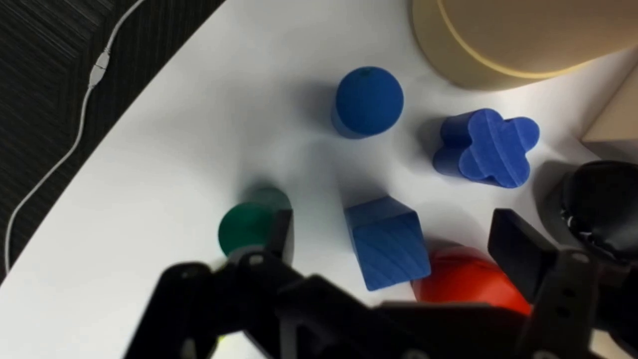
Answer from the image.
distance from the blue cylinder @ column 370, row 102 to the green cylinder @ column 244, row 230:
78 millimeters
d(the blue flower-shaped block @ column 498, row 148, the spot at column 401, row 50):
80 millimeters
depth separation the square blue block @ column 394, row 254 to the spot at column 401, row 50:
50 millimeters
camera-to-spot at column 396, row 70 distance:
214 millimeters
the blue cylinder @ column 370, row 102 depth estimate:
155 millimeters
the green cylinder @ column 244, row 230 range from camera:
162 millimeters
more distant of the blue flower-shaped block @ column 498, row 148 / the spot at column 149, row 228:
The spot at column 149, row 228
